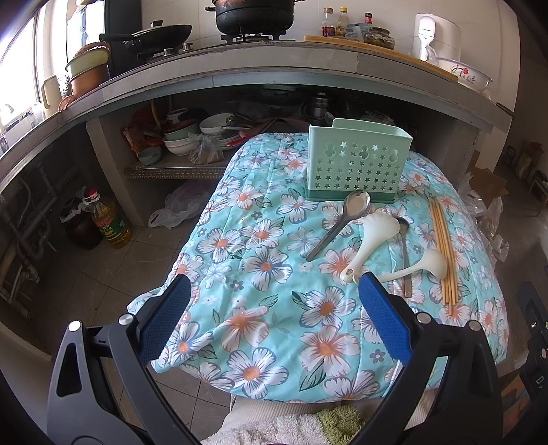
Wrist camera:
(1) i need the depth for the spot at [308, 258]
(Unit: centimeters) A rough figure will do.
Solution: Roughly 30 cm
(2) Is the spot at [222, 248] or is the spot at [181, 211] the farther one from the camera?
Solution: The spot at [181, 211]
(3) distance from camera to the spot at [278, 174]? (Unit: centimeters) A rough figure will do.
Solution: Roughly 44 cm
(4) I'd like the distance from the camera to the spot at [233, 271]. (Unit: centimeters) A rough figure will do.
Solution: Roughly 28 cm
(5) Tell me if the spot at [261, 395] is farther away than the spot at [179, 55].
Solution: No
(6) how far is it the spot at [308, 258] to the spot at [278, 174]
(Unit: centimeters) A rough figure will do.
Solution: Roughly 21 cm
